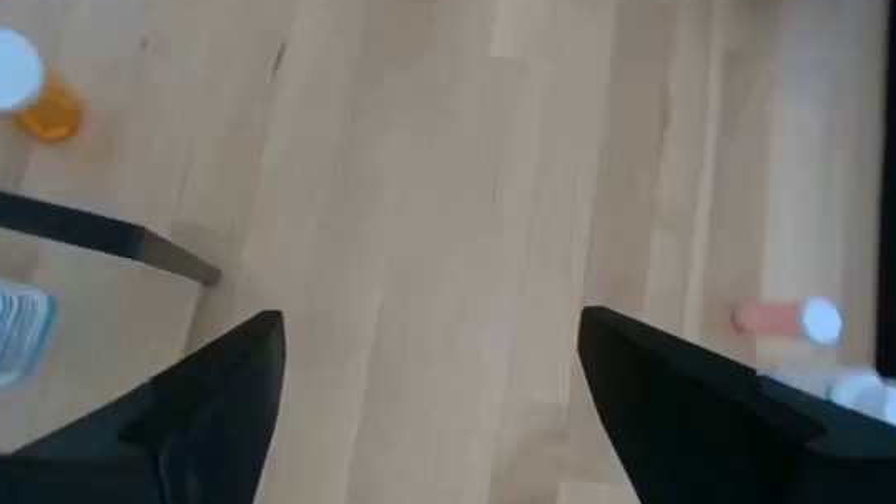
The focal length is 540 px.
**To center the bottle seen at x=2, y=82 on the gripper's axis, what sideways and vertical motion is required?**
Left 208mm, up 38mm

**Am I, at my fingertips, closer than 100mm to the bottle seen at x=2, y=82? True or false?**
False

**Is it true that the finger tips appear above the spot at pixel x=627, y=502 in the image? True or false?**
True

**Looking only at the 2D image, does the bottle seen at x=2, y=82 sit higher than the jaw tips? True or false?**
True

